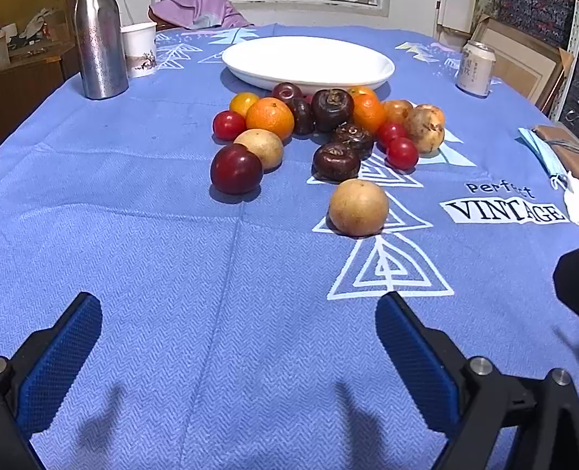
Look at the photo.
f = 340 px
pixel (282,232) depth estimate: 23 cm.
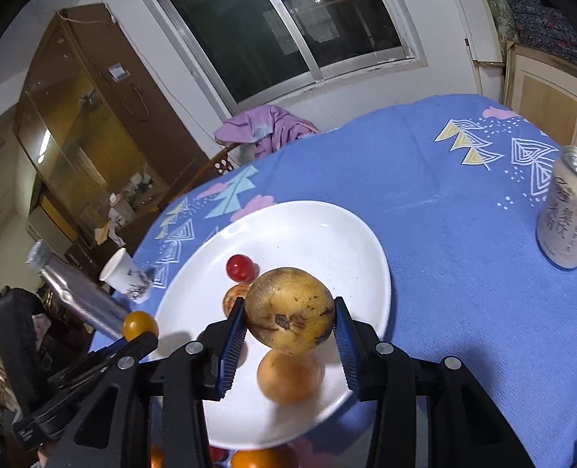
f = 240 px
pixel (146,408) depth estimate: 5 cm.
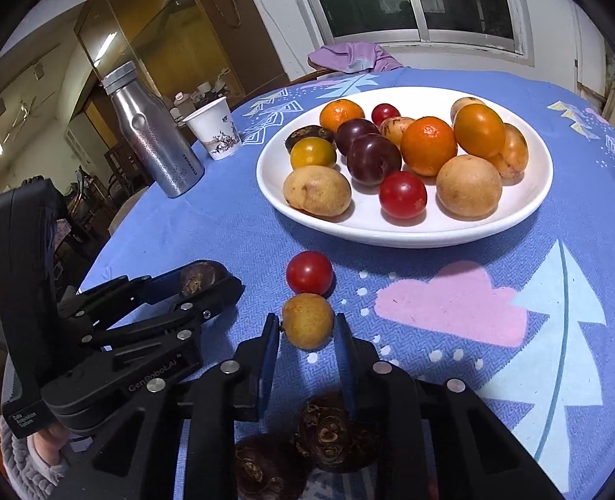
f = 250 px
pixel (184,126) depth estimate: 107 cm.
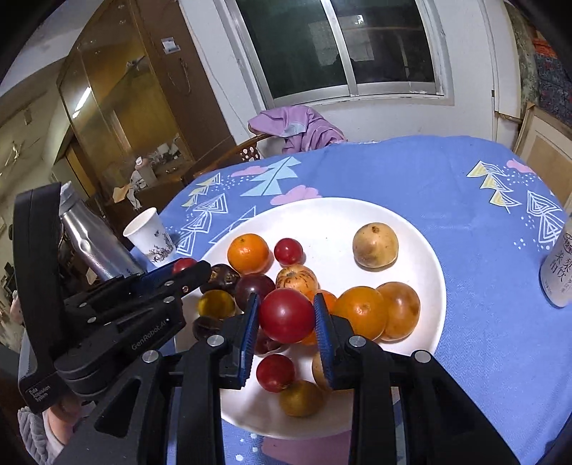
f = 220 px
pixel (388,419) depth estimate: 4 cm.
